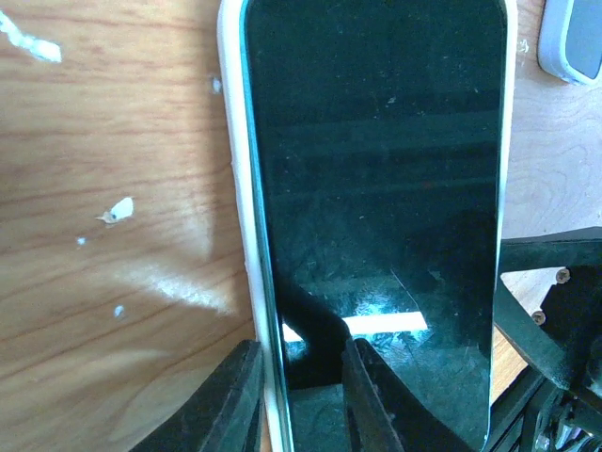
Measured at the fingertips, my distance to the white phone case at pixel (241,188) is 5 cm.
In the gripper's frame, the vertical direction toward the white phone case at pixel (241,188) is up.
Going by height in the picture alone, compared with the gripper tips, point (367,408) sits lower.
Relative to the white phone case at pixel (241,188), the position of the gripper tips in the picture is lower.
